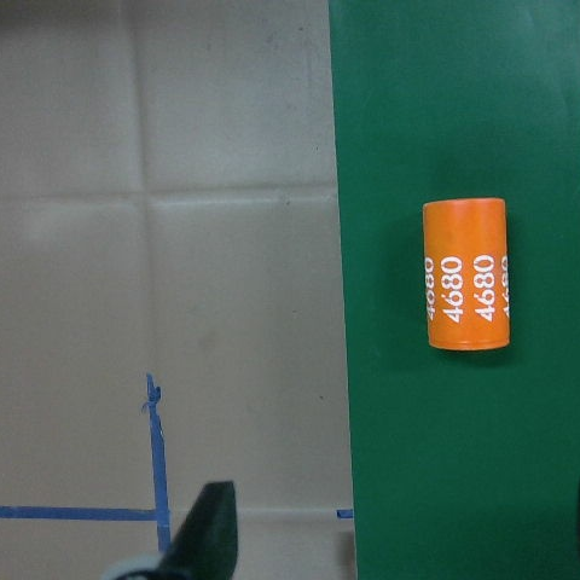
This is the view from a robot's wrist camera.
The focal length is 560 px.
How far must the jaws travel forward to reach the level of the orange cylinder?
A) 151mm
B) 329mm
A) 151mm
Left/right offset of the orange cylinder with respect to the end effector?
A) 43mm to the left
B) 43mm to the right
B) 43mm to the right
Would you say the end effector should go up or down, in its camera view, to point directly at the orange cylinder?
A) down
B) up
B) up
